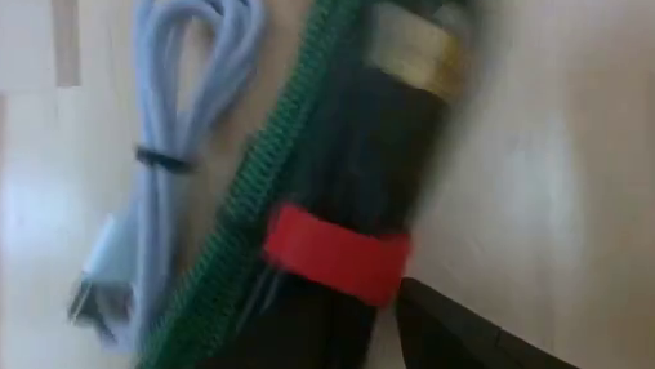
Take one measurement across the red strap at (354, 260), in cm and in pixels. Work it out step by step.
Real size ≈ 3.2 cm
Endpoints: (267, 237), (403, 273)
Size in the image = √((403 - 267)² + (273 - 237)²) = 141 px
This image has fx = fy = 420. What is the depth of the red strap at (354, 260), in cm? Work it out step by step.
Depth = focal length · real size / size in the image = 420 · 3.2 / 141 = 9.5 cm
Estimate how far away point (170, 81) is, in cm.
11.6
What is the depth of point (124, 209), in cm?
12.3
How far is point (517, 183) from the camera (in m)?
0.102
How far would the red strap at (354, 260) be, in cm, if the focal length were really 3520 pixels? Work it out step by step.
Depth = focal length · real size / size in the image = 3520 · 3.2 / 141 = 79.9 cm
